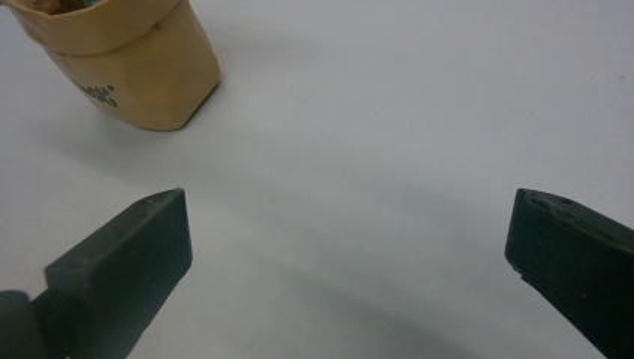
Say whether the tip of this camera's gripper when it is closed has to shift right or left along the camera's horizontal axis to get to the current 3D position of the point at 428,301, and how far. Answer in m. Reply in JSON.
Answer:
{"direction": "right", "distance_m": 0.035}

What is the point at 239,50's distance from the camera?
0.732ft

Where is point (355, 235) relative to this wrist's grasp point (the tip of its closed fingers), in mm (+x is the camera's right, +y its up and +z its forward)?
(8, -19, 32)

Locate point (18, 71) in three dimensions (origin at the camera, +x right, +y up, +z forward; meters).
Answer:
(-0.225, 0.081, 0.244)

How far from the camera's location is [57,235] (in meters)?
0.165

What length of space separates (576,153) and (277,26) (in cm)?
19.6

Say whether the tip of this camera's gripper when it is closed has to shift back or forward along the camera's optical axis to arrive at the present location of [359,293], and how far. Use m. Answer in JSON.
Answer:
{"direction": "forward", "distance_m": 0.019}

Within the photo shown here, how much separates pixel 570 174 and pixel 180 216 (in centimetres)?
16.3

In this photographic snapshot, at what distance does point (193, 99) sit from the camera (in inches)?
7.34

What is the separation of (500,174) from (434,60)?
0.082 m

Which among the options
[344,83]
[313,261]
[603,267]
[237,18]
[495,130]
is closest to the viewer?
[603,267]

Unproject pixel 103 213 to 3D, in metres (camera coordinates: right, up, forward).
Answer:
(-0.110, -0.018, 0.168)

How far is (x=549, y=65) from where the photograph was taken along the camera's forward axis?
180 mm

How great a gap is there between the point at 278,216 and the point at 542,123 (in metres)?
0.139

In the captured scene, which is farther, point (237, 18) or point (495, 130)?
point (237, 18)

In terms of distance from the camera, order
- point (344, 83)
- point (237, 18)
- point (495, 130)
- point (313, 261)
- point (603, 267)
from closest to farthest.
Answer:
point (603, 267) → point (313, 261) → point (495, 130) → point (344, 83) → point (237, 18)

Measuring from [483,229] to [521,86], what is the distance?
9.0 centimetres

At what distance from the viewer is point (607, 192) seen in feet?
0.459

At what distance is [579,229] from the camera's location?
6.6cm

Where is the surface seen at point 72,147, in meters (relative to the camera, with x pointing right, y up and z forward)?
(-0.148, 0.019, 0.195)

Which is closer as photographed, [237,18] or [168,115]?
[168,115]

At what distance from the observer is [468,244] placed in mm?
136

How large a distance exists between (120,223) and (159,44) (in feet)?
0.377

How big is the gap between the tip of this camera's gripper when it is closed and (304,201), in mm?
47

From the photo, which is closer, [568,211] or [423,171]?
[568,211]

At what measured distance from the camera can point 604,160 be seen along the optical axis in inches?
5.79

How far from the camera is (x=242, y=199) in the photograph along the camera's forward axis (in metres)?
0.162
